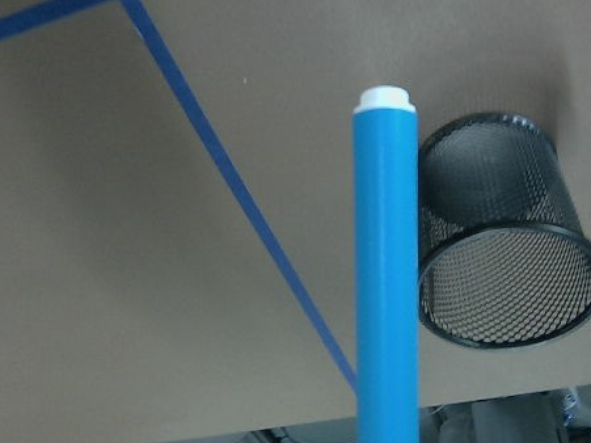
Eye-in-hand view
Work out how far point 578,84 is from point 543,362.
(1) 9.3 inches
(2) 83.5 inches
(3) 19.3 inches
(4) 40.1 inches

1

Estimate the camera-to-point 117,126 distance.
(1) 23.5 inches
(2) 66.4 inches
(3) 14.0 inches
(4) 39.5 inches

3

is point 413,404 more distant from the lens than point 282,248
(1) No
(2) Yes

1

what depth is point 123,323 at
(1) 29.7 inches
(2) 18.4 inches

2

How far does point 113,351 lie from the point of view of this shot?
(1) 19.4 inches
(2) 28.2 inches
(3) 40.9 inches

1

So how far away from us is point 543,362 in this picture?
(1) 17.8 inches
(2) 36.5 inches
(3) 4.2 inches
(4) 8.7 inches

1

